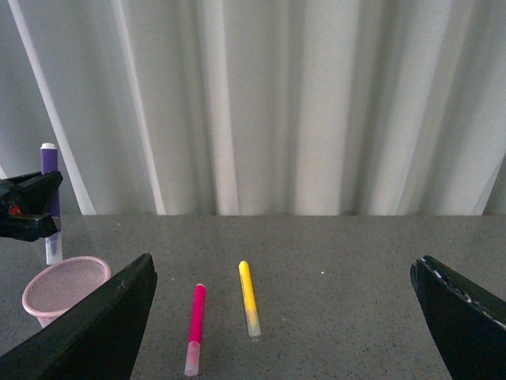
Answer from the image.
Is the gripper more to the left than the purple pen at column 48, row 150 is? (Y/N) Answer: N
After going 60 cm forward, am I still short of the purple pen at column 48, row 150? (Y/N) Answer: N
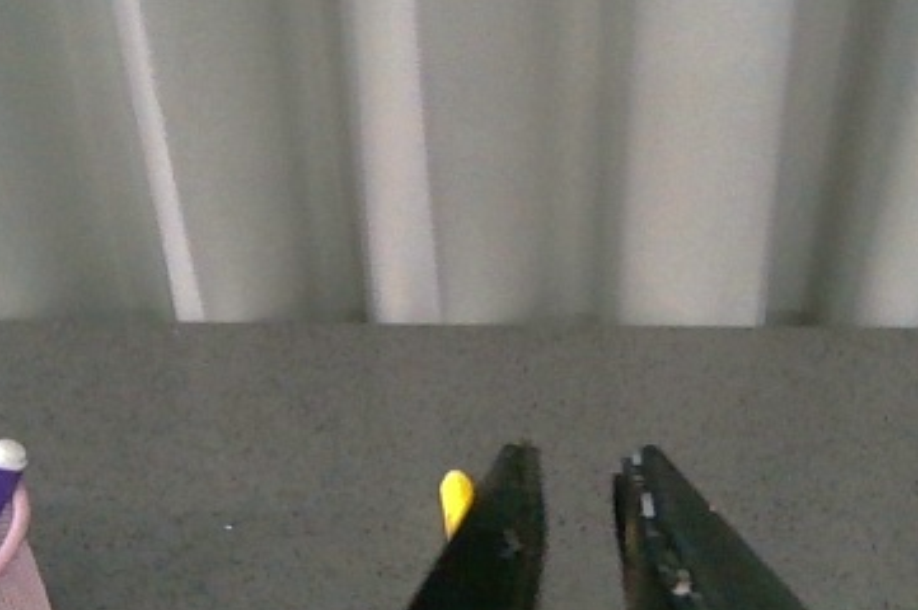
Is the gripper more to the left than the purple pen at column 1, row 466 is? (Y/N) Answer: N
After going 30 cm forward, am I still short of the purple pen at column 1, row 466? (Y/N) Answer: N
